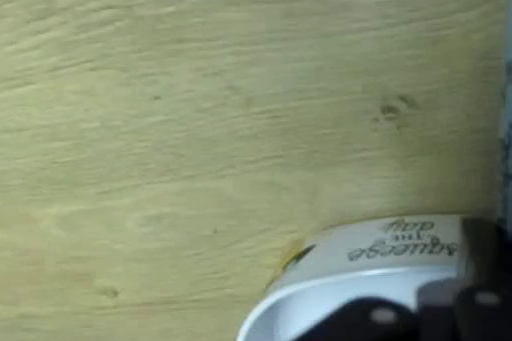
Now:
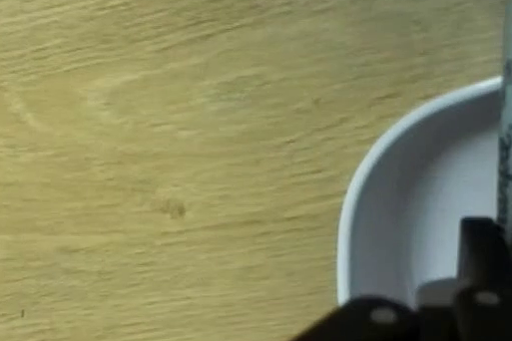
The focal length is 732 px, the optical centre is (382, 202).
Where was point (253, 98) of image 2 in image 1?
[169, 226]
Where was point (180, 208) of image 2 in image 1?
[114, 292]
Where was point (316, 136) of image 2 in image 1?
[214, 251]
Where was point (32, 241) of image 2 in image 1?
out of view
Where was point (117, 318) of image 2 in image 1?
out of view
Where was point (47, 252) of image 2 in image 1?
[10, 317]
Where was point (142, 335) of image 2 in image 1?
out of view
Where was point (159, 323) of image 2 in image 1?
out of view
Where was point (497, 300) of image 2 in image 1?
on the gripper
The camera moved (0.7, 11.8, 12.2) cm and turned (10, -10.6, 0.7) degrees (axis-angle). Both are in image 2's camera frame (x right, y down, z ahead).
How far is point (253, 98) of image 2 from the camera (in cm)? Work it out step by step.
In image 1: (169, 226)
Lens distortion: small
Without the rotation = (169, 226) rotated by (-10, 10.6, -0.7) degrees = (308, 355)
Parallax in y = 355 - 98 = 257 px
Pixels from centre = 355 - 202 = 153 px
Depth = (focal length * move down - pixels from centre * move ahead) / parallax = (732 * 11.8 - 153 * 12.2) / 257 = (8637.6 - 1866.6) / 257 = 6771 / 257 = 26.3 cm
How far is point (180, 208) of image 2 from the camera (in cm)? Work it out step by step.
In image 1: (114, 292)
Lens distortion: small
Without the rotation = (114, 292) rotated by (-10, 10.6, -0.7) degrees = (255, 421)
Parallax in y = 421 - 208 = 213 px
Pixels from centre = 421 - 202 = 219 px
Depth = (focal length * move down - pixels from centre * move ahead) / parallax = (732 * 11.8 - 219 * 12.2) / 213 = (8637.6 - 2671.8) / 213 = 5965.8 / 213 = 28.0 cm
